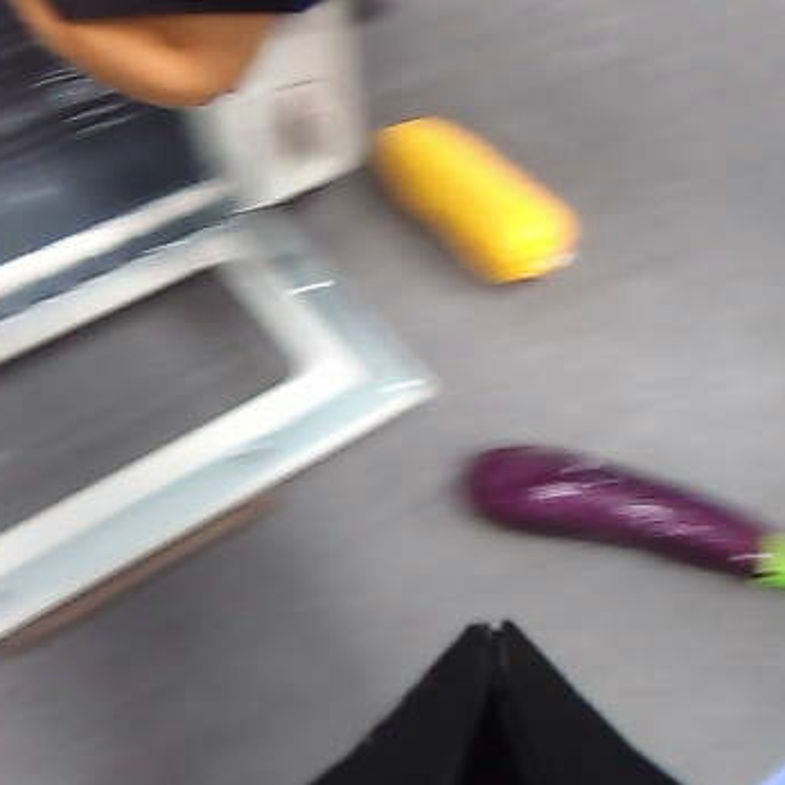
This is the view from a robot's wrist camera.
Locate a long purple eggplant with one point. 632,517
